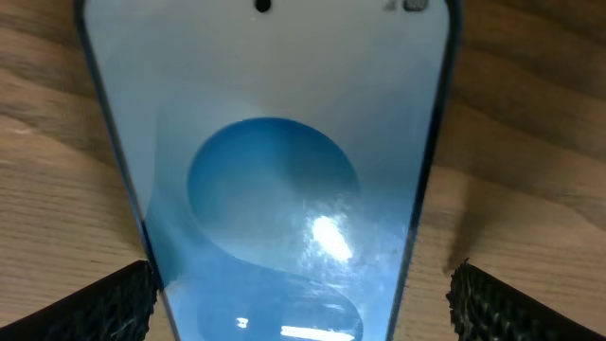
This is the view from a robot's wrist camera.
What distance is the phone from the robot's fingertips? Write numbers in words.
fifty-seven millimetres
